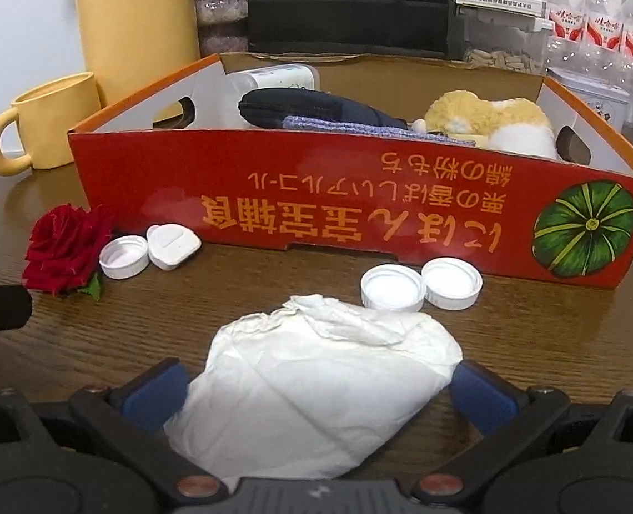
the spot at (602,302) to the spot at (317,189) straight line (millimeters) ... 166
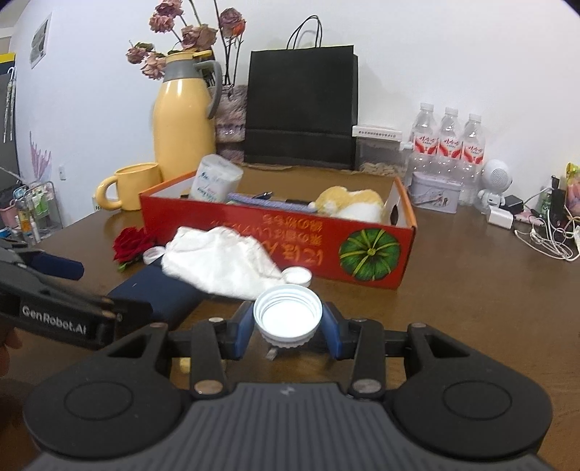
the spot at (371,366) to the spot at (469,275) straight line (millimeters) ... 306
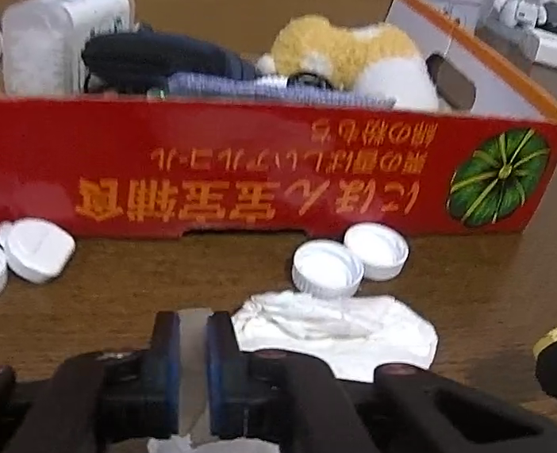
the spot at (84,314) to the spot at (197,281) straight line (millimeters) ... 50
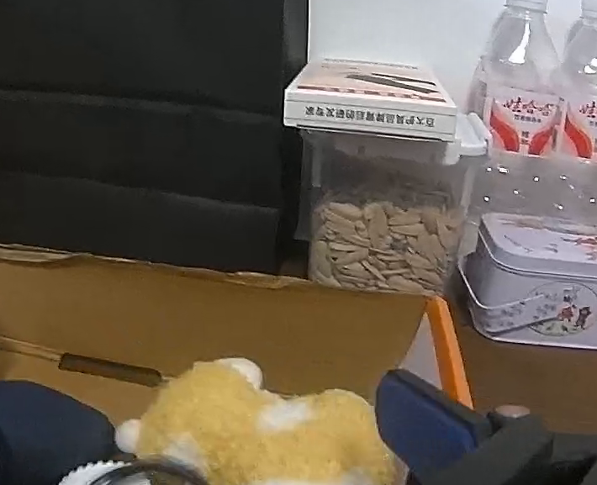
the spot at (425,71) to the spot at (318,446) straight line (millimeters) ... 342
